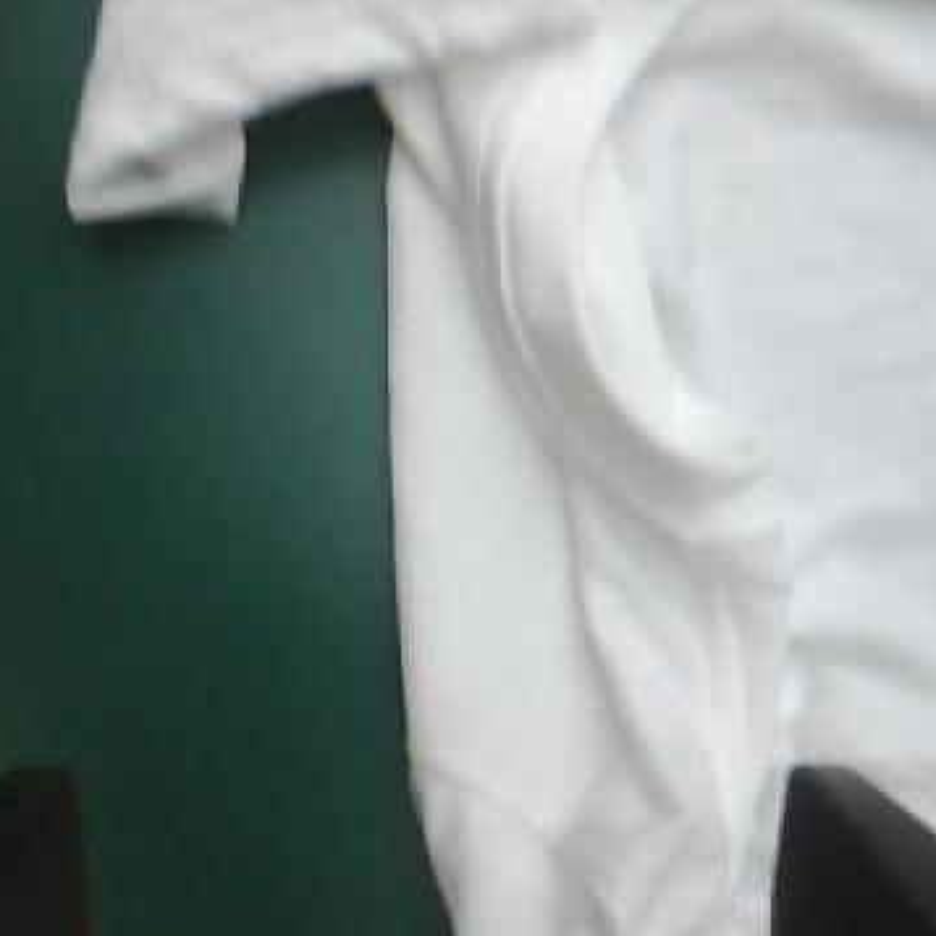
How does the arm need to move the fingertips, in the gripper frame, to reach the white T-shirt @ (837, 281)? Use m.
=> Right 0.102 m, up 0.012 m and forward 0.220 m
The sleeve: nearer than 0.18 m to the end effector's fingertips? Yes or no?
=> No
